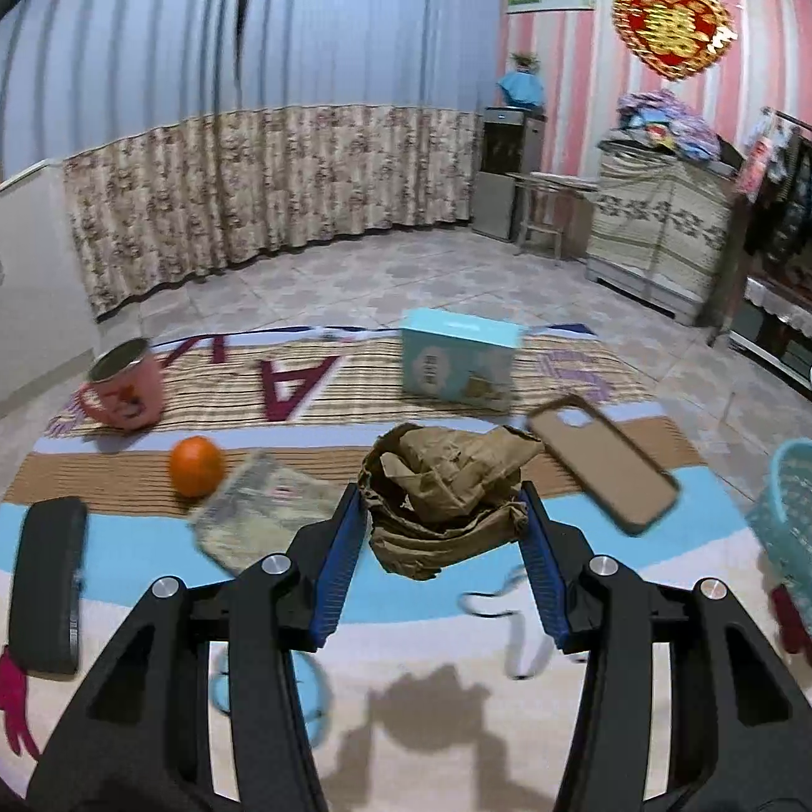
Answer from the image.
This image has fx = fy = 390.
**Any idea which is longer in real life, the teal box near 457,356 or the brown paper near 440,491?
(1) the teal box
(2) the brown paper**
(1)

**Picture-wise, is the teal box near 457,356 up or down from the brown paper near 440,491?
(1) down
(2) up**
(2)

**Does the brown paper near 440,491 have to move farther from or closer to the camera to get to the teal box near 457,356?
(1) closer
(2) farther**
(2)

